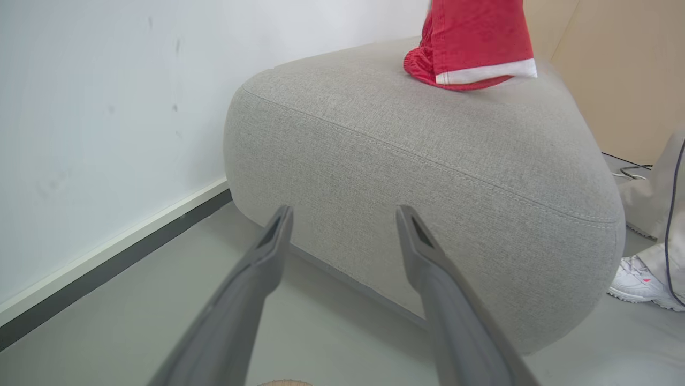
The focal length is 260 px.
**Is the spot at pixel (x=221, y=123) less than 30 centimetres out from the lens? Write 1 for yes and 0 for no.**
0

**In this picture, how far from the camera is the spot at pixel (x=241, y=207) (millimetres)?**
440

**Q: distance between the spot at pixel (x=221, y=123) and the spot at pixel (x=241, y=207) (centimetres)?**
21.3

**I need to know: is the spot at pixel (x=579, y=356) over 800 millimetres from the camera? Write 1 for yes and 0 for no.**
0

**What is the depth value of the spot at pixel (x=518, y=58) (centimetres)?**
31.5

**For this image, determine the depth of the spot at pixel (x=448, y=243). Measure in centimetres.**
29.0

